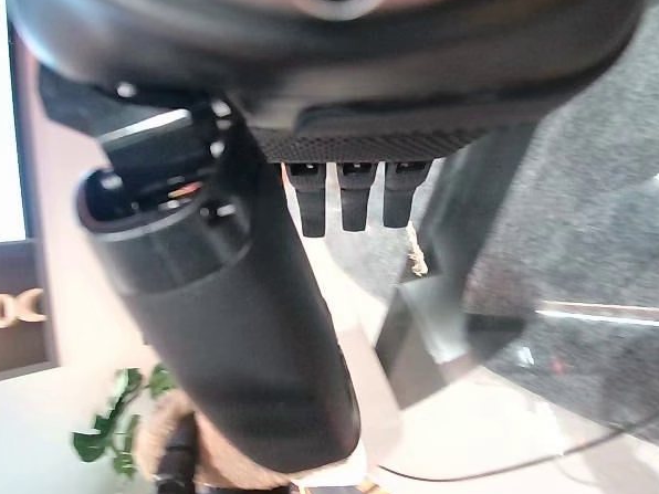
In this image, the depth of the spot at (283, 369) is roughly 96 millimeters.
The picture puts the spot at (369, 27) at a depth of 48 millimeters.
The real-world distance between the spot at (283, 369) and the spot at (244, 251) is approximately 42 millimeters.
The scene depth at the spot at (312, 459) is 118 millimeters.
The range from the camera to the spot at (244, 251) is 74 millimeters.
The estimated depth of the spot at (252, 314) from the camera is 83 millimeters.
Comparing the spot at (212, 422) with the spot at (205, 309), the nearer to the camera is the spot at (205, 309).
